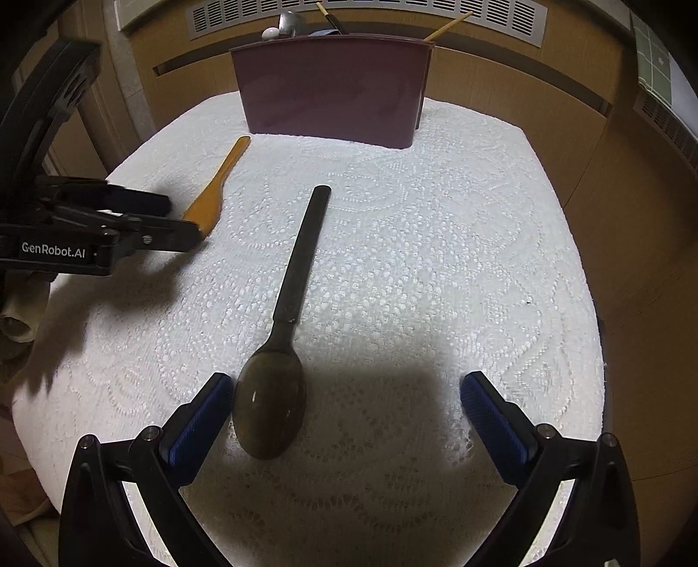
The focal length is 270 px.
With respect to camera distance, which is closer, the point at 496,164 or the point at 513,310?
the point at 513,310

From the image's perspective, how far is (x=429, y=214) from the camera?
166 millimetres

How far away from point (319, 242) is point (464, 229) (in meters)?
0.094

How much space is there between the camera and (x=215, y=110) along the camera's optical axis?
309 millimetres

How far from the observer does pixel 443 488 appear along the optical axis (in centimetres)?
8.6

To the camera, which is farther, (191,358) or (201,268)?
(201,268)

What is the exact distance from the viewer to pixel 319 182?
186mm

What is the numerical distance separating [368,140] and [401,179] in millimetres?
63

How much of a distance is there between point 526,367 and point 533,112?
1.317 ft

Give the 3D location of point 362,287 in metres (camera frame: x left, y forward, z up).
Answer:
(-0.008, 0.137, 0.004)

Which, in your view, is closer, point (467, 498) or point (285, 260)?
point (467, 498)

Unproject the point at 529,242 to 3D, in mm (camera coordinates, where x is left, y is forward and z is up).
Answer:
(-129, 156, 38)

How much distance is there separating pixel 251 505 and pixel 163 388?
7.2cm

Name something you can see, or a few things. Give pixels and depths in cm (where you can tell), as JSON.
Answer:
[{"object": "cloth", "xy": [436, 261], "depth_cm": 14.5}, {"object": "slatted vent grille", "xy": [480, 17]}]

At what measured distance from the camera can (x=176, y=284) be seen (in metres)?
0.140

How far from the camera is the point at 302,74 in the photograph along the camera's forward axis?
171 millimetres

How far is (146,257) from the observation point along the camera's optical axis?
0.501ft

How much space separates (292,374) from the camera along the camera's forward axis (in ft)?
0.354
